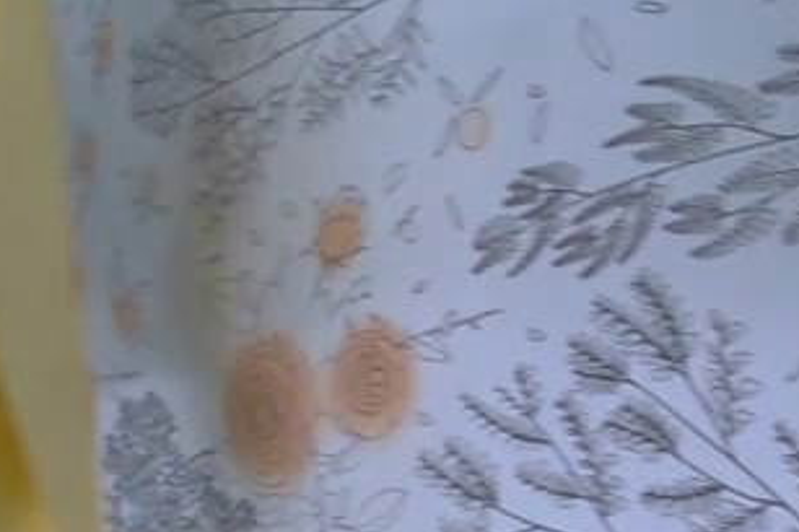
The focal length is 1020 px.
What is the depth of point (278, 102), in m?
0.265
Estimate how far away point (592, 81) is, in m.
0.201
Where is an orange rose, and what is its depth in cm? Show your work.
Position in the image: (271, 411)
Opposite edges: (269, 338), (269, 486)
Size in the image = 486 - 338 = 148 px
True size ≈ 3.9 cm
Distance from the camera = focal length · true size / size in the image = 1020 · 3.9 / 148 = 26.9 cm
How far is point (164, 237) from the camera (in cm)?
30.1
